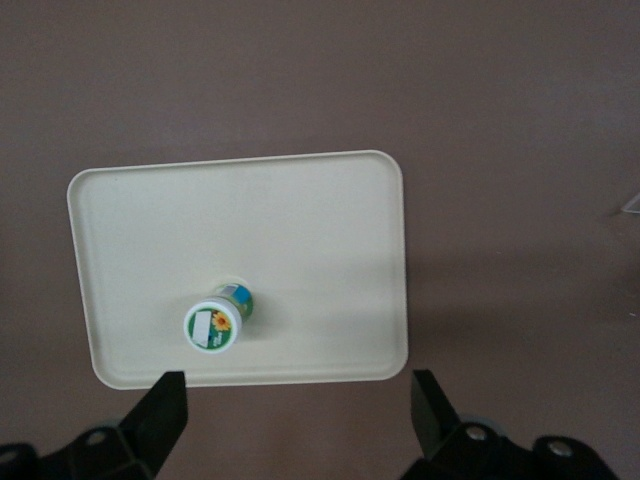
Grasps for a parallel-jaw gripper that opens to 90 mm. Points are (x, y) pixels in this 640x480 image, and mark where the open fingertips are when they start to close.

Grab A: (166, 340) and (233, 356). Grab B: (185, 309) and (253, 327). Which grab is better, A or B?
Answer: B

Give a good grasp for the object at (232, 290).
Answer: [[192, 294], [247, 340]]

